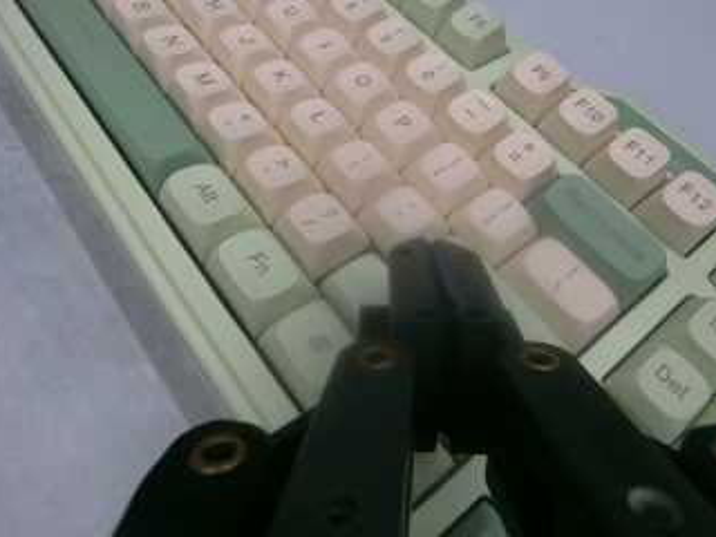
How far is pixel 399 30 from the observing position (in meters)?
0.151

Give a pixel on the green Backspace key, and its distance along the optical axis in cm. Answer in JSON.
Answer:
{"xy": [600, 238], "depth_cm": 11.8}

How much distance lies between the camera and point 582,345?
11.1 centimetres

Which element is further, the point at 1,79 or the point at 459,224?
the point at 1,79

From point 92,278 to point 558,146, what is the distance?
0.445 ft

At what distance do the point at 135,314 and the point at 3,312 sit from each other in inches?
1.24

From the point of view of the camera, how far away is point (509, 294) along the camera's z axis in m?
0.112

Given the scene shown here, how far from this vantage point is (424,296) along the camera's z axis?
0.083 metres

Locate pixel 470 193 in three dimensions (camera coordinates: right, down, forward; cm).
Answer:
(3.0, -2.0, 12.7)

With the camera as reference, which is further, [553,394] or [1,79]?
[1,79]

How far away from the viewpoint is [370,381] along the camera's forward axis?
0.068m

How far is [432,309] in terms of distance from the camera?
8.1cm

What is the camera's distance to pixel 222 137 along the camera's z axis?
0.127 m

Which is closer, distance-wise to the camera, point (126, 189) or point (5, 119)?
point (126, 189)

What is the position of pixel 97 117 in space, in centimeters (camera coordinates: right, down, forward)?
(-7.2, -4.2, 13.9)

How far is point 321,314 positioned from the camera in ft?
0.345

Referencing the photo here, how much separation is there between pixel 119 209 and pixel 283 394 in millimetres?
64

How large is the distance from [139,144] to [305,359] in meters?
0.071
